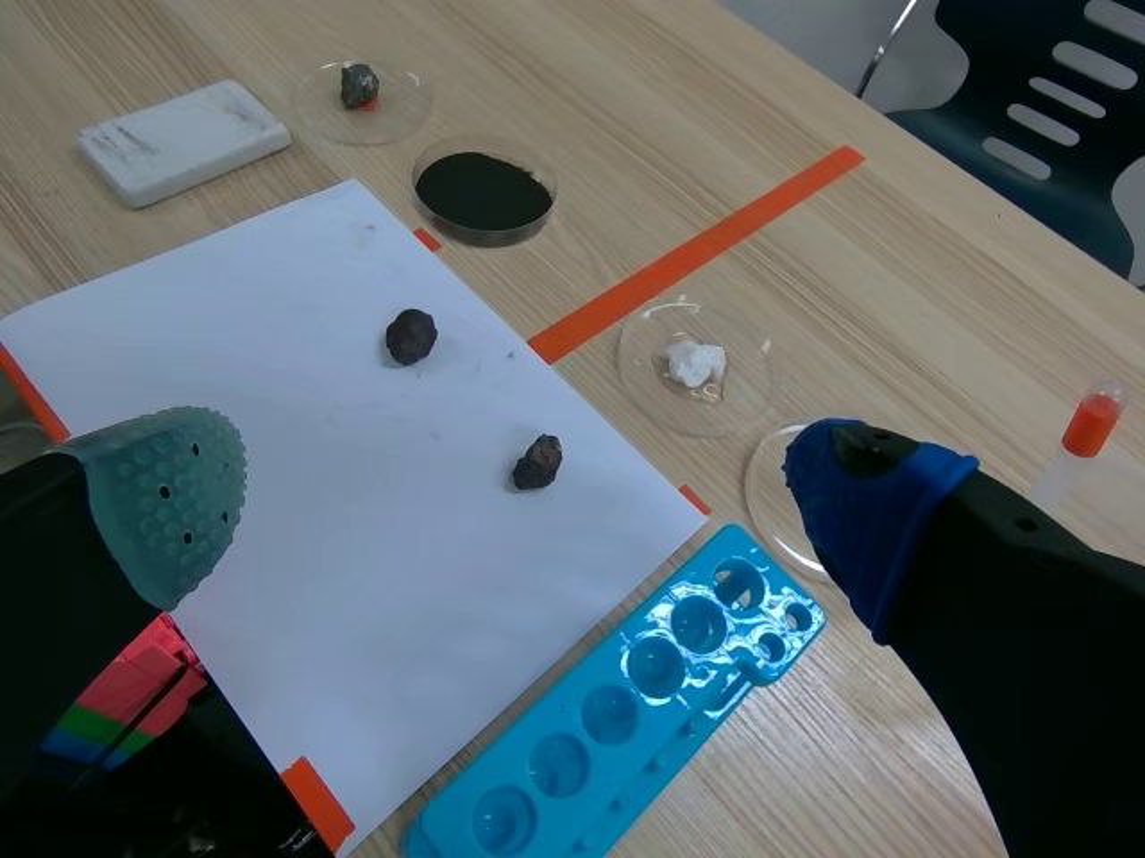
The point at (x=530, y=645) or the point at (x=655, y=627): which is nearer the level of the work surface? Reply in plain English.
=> The point at (x=530, y=645) is lower.
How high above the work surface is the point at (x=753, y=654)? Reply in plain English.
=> It's 7.3 cm up.
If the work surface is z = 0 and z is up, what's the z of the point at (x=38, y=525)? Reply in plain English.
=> It's 22.8 cm up.
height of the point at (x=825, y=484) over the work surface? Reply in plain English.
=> It's 22.1 cm up.
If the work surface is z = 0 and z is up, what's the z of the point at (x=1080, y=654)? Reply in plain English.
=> It's 24.8 cm up.
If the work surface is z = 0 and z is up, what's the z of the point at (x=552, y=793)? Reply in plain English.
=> Its height is 7.1 cm.
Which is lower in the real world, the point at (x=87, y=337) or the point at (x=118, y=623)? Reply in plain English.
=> It's the point at (x=87, y=337).
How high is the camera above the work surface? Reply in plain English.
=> It's 30.9 cm up.
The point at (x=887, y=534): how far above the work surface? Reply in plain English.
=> Its height is 22.8 cm.
